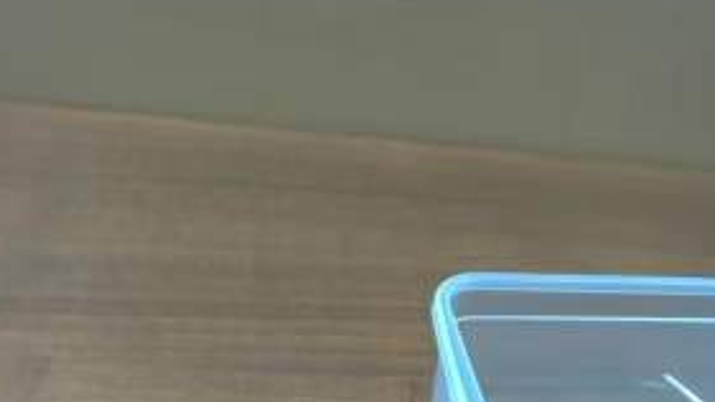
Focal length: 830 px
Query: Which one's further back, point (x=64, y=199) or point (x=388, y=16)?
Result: point (x=388, y=16)
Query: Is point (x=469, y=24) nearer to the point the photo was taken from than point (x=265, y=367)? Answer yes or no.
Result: no
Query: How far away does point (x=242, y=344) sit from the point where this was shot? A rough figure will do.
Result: 15 inches
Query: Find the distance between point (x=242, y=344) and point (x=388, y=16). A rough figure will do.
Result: 12 inches
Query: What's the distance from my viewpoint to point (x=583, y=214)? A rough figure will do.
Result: 22 inches
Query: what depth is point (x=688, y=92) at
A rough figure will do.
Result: 25 inches
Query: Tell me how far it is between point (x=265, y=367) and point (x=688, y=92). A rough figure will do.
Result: 17 inches
